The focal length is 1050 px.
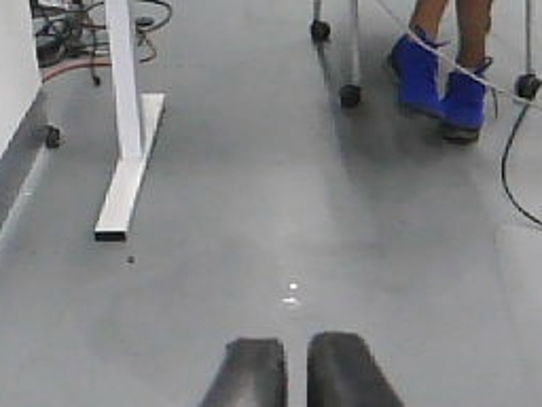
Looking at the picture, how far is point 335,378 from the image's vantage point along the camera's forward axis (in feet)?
0.347

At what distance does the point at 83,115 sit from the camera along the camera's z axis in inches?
102.36

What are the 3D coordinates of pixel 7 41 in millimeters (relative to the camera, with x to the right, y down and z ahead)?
(-553, -340, 2195)

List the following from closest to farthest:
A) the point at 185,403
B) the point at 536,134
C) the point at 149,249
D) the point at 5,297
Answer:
the point at 185,403 → the point at 5,297 → the point at 149,249 → the point at 536,134

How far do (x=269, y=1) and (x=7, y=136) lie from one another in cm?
138.3

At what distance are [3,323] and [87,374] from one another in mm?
228

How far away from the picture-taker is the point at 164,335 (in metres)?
1.771

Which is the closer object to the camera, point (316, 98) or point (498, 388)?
point (498, 388)

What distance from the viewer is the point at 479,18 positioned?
2.399 m

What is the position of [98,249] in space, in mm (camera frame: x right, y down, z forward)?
(-333, 87, 2027)

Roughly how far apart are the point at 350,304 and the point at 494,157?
66.3cm

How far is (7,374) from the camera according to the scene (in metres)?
1.692

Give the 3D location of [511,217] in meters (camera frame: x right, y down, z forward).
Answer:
(0.477, 0.027, 2.085)

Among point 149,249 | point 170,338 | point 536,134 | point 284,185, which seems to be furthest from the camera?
point 536,134

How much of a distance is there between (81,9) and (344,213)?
135.9 cm

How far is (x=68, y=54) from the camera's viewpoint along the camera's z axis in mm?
2976

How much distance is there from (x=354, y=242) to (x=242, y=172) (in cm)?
38.3

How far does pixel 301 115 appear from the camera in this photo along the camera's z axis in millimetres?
2559

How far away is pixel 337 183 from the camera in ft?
7.326

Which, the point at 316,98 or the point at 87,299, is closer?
the point at 87,299

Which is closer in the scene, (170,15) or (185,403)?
(185,403)

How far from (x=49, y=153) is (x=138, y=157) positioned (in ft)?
0.812

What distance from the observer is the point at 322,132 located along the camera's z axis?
8.102 ft
